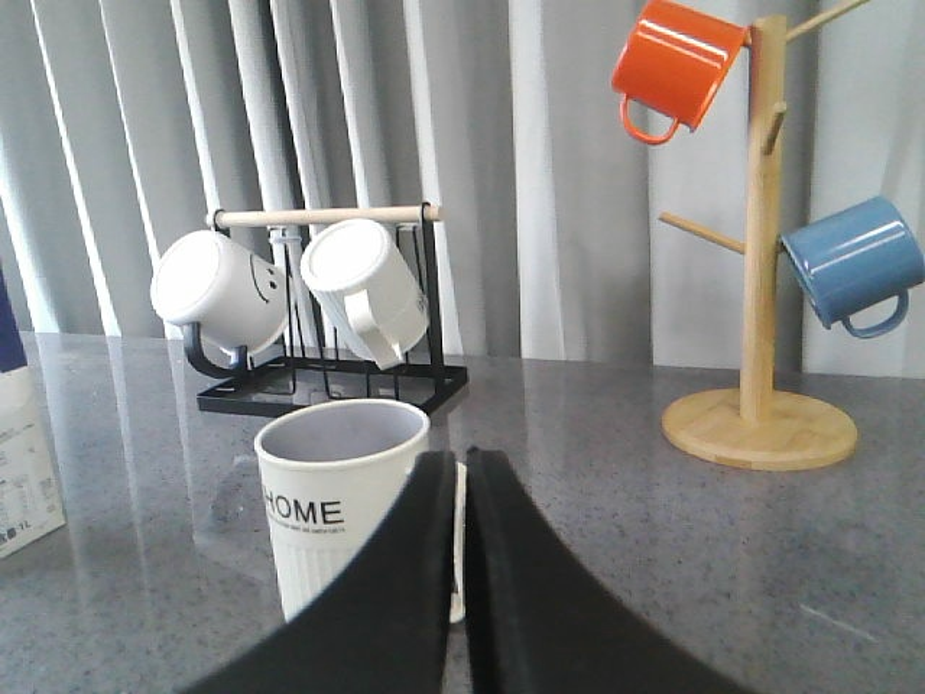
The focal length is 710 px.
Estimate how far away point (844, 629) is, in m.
0.327
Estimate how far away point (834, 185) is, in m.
0.608
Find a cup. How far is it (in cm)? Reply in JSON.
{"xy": [856, 259], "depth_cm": 46.1}
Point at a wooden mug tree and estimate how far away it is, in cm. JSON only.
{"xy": [753, 425], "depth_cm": 52.2}
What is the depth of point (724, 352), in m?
0.677
